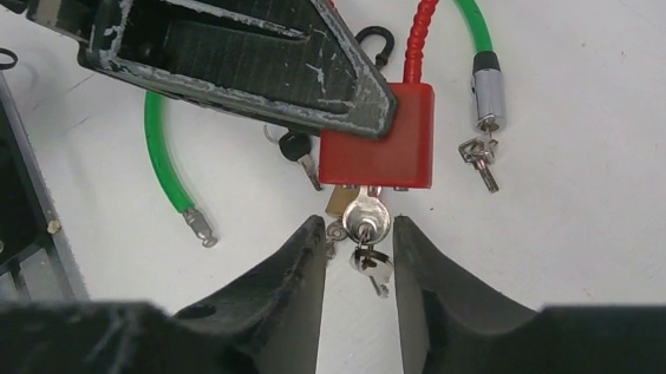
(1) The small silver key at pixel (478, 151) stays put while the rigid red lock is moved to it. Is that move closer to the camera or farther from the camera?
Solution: farther
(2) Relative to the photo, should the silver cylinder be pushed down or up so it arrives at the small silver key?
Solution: down
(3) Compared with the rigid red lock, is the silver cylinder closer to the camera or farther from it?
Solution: farther
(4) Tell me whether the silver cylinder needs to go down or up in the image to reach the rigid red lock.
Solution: down
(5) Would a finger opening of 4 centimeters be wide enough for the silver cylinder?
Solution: yes
